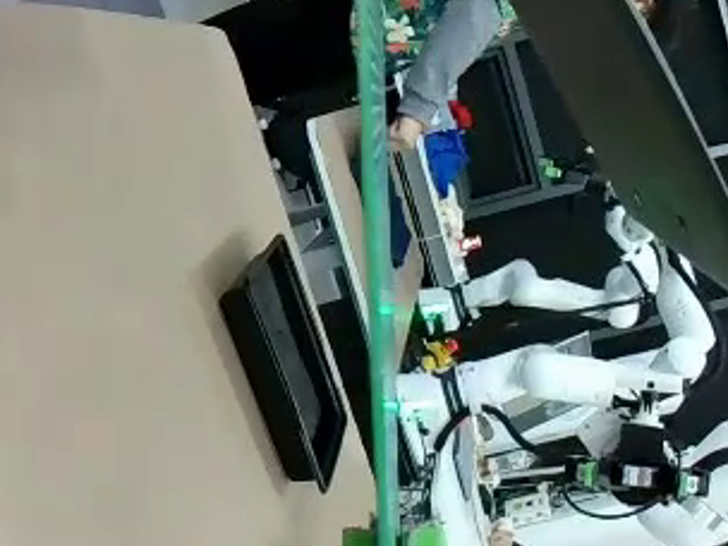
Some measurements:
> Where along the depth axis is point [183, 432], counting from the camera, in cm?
51.4 centimeters.
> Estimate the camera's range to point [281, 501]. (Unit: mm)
643 millimeters.
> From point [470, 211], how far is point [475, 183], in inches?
6.3 inches.
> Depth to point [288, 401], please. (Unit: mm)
651 millimeters.
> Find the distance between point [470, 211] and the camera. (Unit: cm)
467.4 centimeters.
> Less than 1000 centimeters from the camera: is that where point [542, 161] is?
Yes.
